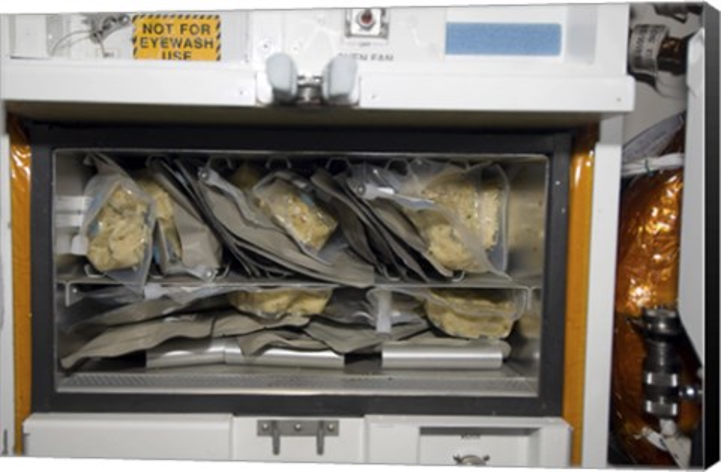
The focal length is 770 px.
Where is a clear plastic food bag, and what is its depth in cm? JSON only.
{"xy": [445, 211], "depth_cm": 65.5}
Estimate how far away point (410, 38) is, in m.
0.623
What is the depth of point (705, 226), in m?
0.608
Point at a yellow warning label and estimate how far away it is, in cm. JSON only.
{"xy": [176, 36], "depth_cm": 61.1}
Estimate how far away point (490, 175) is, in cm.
70.8
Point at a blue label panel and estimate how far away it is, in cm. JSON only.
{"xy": [502, 38], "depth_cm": 61.5}
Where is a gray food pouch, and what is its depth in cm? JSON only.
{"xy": [281, 241], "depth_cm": 67.8}
